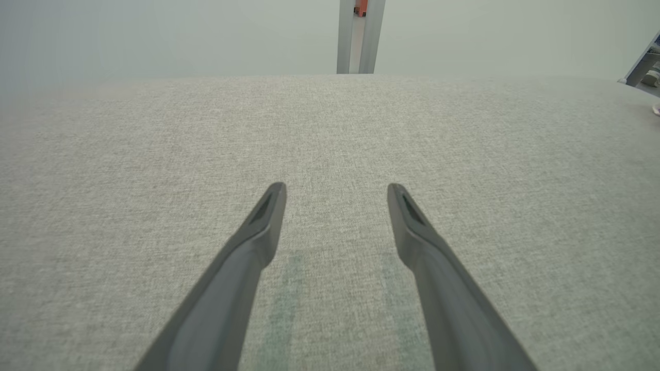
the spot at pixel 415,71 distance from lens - 66.0 centimeters.
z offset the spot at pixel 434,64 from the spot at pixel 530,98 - 36.3 centimeters.
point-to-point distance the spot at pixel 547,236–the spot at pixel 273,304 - 16.0 centimeters.
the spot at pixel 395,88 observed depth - 29.6 centimeters.
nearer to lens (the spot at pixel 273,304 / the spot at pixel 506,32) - The spot at pixel 273,304.
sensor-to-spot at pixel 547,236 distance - 14.5 centimeters.
